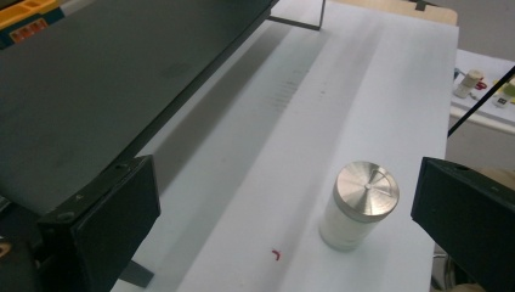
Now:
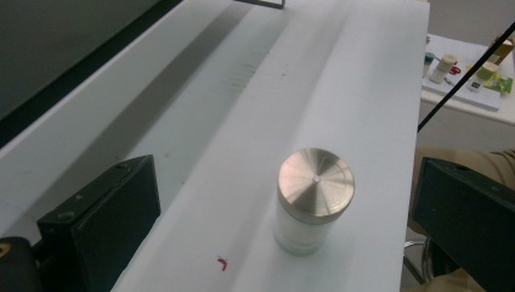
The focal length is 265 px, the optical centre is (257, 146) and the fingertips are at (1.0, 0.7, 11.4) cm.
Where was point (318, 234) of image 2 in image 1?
[364, 232]
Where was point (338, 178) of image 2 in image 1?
[385, 187]
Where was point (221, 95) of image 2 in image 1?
[268, 109]
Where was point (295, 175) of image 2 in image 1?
[350, 182]
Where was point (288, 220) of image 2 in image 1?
[339, 218]
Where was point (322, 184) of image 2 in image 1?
[372, 190]
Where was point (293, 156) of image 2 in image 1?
[349, 167]
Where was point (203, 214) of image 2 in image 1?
[257, 213]
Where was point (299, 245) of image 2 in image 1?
[344, 241]
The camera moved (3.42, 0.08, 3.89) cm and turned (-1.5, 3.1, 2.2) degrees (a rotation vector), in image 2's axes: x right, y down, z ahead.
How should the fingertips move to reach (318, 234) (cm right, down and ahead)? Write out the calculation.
Match in image 1: (364, 232)
Lens distortion: small
Corrected for the turn = (364, 232) rotated by (1.5, -3.1, -2.2) degrees = (350, 219)
Disparity in x = 350 - 318 = 32 px
Pixels from centre = 350 - 257 = 93 px
Depth = (focal length · move right - pixels from centre · move ahead) / disparity = (265 · 3.42 - 93 · 3.89) / 32 = (906.3 - 361.77) / 32 = 544.53 / 32 = 17.0 cm
Right of the camera = (x - centre x) · depth / focal length = (318 - 257) · 17.0 / 265 = 3.9 cm
Down from the camera = (y - centre y) · depth / focal length = (234 - 146) · 17.0 / 265 = 5.6 cm
From the fingertips = (right, down, depth) - fingertips = (3.9, 5.6, 17.0) - (1.0, 0.7, 11.4) = (2.9, 4.9, 5.6) cm
Would closing now pinch that exact spot? no
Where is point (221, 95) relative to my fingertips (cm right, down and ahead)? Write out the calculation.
Match in image 1: (268, 109)
Lens distortion: small
Corrected for the turn = (268, 109) rotated by (1.5, -3.1, -2.2) degrees = (252, 102)
Disparity in x = 252 - 221 = 31 px
Pixels from centre = 252 - 257 = -5 px
Depth = (focal length · move right - pixels from centre · move ahead) / disparity = (265 · 3.42 - (-5) · 3.89) / 31 = (906.3 - (-19.45)) / 31 = 925.75 / 31 = 29.9 cm
Right of the camera = (x - centre x) · depth / focal length = (221 - 257) · 29.9 / 265 = -4.1 cm
Down from the camera = (y - centre y) · depth / focal length = (95 - 146) · 29.9 / 265 = -5.8 cm
From the fingertips = (right, down, depth) - fingertips = (-4.1, -5.8, 29.9) - (1.0, 0.7, 11.4) = (-5.1, -6.5, 18.5) cm
Would closing now pinch that exact spot? no
